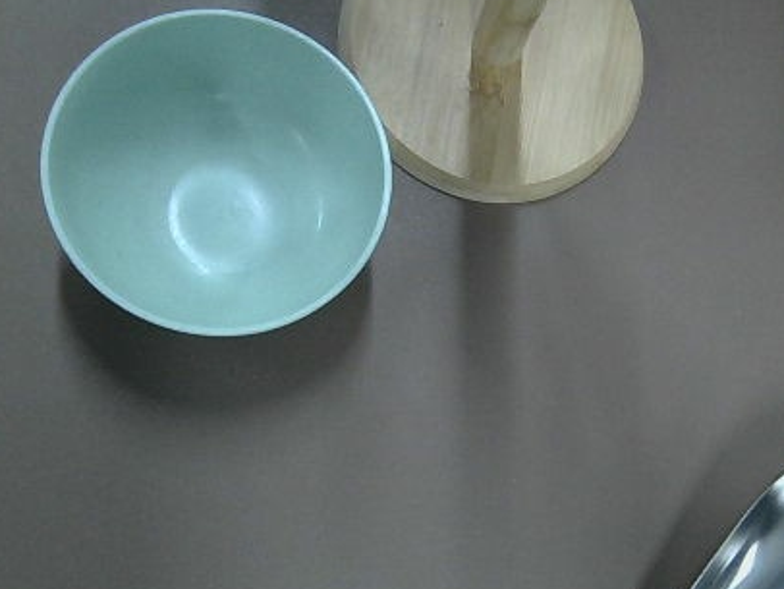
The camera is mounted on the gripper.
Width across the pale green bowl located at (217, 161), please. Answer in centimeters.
approx. 13.4 cm
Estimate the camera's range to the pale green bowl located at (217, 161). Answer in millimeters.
approx. 398 mm
